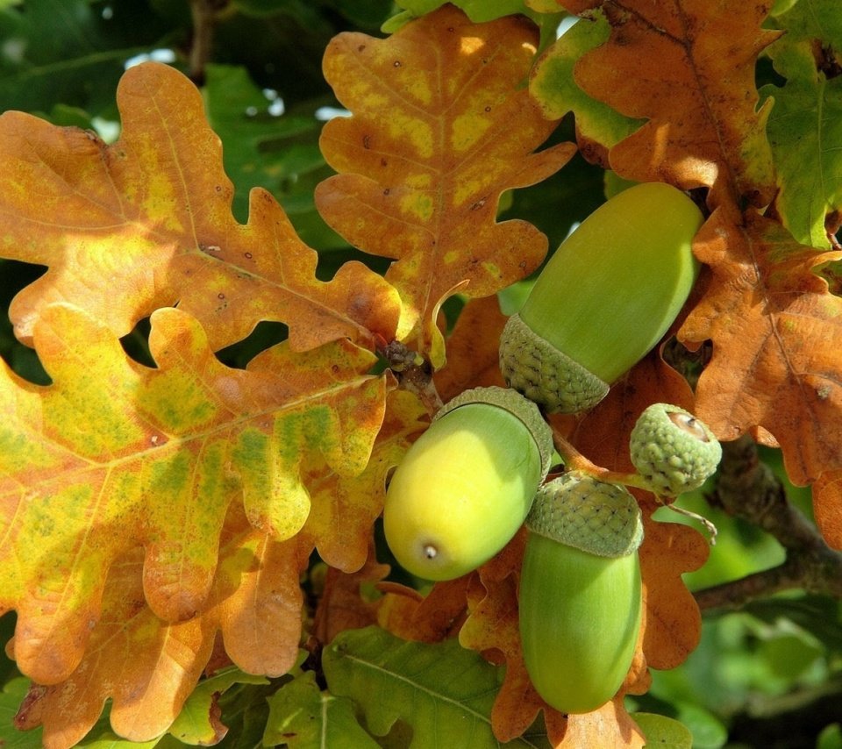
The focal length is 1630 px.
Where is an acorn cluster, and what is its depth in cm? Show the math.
Pixel: (515, 446)
Opposite edges: (537, 688), (633, 188)
Span in the image = sqrt((633 - 537)**2 + (688 - 188)**2) = 509 px
Real span ~ 6.6 cm
Distance from the camera = focal length * real span / span in the image = 1630 * 6.6 / 509 = 21.1 cm
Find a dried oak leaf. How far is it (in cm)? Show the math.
Pixel: (437, 158)
Opposite edges: (437, 10), (437, 366)
Span in the image = 366 - 10 = 356 px
Real span ~ 5.1 cm
Distance from the camera = focal length * real span / span in the image = 1630 * 5.1 / 356 = 23.4 cm
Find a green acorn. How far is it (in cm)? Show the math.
Pixel: (580, 590)
Opposite edges: (574, 711), (587, 474)
Span in the image = sqrt((587 - 574)**2 + (711 - 474)**2) = 237 px
Real span ~ 3.1 cm
Distance from the camera = focal length * real span / span in the image = 1630 * 3.1 / 237 = 21.3 cm
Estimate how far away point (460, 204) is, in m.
0.232
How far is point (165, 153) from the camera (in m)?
0.226
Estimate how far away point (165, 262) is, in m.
0.223
